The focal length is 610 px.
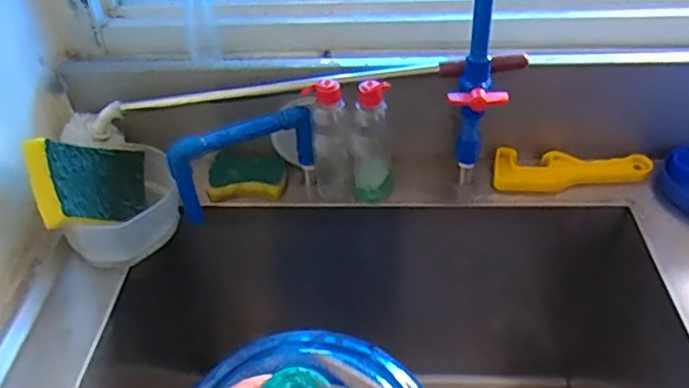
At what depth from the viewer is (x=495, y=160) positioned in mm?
799

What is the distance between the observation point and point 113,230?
2.177 ft

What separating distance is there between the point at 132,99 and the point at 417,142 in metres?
0.363

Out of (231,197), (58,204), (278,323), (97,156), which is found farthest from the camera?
(278,323)

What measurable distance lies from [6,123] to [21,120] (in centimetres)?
3.1

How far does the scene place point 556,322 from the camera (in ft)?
3.462

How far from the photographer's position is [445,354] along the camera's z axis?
3.664ft

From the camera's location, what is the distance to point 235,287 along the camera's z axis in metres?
1.208

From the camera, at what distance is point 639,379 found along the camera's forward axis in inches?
36.60

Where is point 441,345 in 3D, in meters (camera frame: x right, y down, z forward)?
(0.179, 0.280, 1.122)

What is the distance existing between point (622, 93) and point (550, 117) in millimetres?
95

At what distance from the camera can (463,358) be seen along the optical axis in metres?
1.108

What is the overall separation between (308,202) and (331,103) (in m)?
0.149

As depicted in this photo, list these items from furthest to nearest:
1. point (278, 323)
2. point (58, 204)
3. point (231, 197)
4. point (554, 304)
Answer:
1. point (278, 323)
2. point (554, 304)
3. point (231, 197)
4. point (58, 204)

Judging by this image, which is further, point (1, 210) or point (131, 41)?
point (131, 41)

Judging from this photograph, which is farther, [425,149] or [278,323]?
[278,323]

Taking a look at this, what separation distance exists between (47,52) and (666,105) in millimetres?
821

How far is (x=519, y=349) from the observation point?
108.4 centimetres

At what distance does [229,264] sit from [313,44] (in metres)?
0.548

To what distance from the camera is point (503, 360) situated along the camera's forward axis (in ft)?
3.580

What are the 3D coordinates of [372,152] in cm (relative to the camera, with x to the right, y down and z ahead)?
(3.5, -5.1, 74.6)

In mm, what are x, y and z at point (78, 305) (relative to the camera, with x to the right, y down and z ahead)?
(-290, 121, 660)
